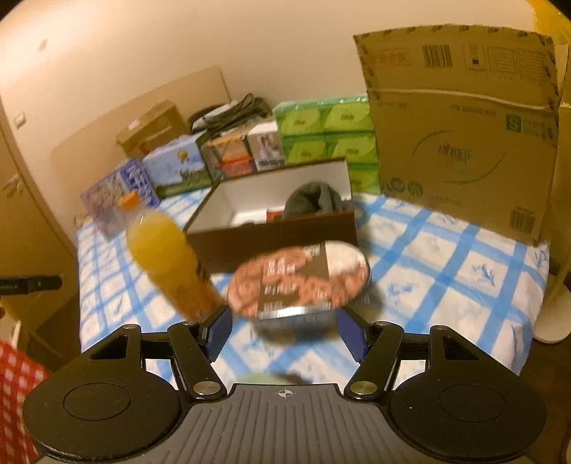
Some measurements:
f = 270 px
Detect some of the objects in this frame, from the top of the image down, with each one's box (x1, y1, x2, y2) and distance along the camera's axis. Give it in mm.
black cable bundle: [188, 93, 272, 138]; 1461 mm
small cardboard box: [117, 100, 189, 158]; 1388 mm
light green object: [324, 101, 374, 132]; 572 mm
light green object: [276, 106, 323, 137]; 633 mm
small cardboard box: [247, 120, 285, 171]; 760 mm
small cardboard box: [203, 124, 256, 178]; 877 mm
small cardboard box: [143, 131, 212, 198]; 946 mm
light green object: [326, 132, 378, 163]; 601 mm
light green object: [282, 135, 328, 164]; 678 mm
brown open box: [184, 159, 357, 273]; 471 mm
light green object: [349, 163, 380, 194]; 640 mm
dark gray cloth: [282, 182, 343, 218]; 567 mm
yellow bottle: [120, 192, 222, 322]; 342 mm
oval food tin: [228, 241, 370, 330]; 367 mm

